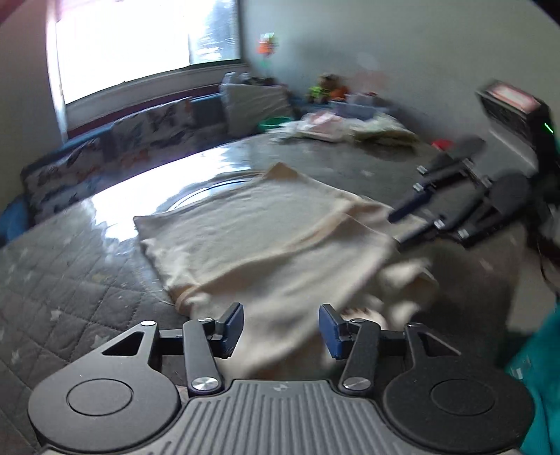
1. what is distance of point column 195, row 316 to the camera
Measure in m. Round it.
0.19m.
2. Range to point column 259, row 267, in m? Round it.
0.24m.
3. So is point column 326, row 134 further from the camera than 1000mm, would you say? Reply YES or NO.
NO.
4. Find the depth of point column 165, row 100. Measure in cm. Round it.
189cm.
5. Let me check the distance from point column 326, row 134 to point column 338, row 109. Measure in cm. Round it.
130cm.
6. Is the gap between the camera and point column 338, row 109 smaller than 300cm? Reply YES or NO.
YES.
